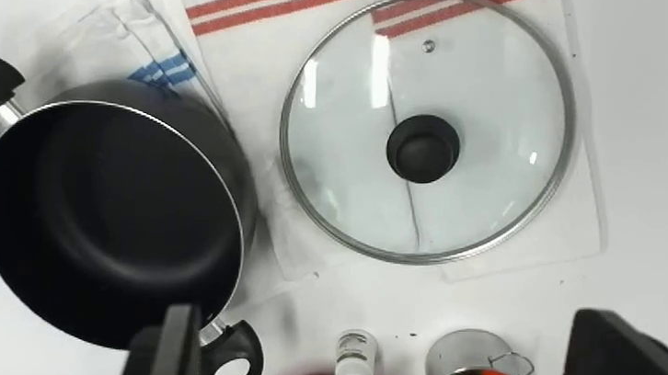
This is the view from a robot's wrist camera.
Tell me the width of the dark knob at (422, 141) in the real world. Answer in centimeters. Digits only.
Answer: 5.7
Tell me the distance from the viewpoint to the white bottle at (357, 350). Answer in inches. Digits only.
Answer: 27.1
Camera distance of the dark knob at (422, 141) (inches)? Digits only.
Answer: 21.8
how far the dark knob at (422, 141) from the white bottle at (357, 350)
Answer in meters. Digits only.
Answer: 0.236
